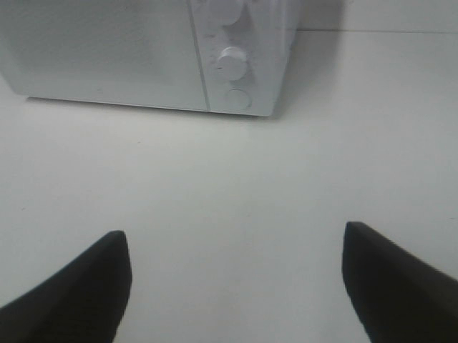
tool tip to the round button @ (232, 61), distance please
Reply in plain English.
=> The round button @ (232, 61) sits 326 millimetres from the gripper's fingertips.
